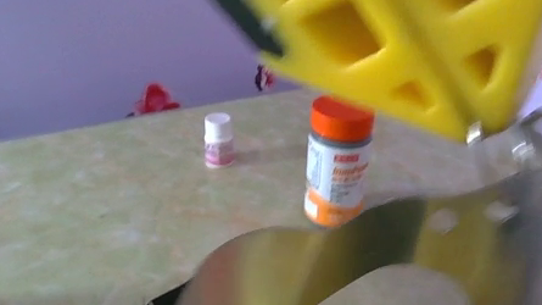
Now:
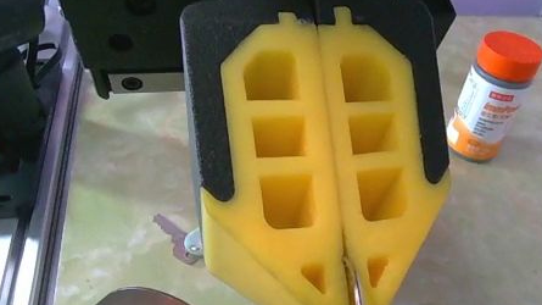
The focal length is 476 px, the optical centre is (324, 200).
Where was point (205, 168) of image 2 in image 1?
moved
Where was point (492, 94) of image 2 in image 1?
[337, 158]
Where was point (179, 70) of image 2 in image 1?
moved
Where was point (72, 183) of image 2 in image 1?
out of view
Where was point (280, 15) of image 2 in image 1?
out of view
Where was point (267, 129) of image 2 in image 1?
moved
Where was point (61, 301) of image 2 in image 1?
out of view
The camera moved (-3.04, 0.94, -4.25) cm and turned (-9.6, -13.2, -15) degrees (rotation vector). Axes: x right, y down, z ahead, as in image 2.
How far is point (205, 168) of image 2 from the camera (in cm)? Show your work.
Match in image 1: it moved, so can't triangulate
Depth by eye ~ 8.6 cm
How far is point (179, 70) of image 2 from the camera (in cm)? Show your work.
Match in image 1: it moved, so can't triangulate
Depth by eye ~ 13.2 cm
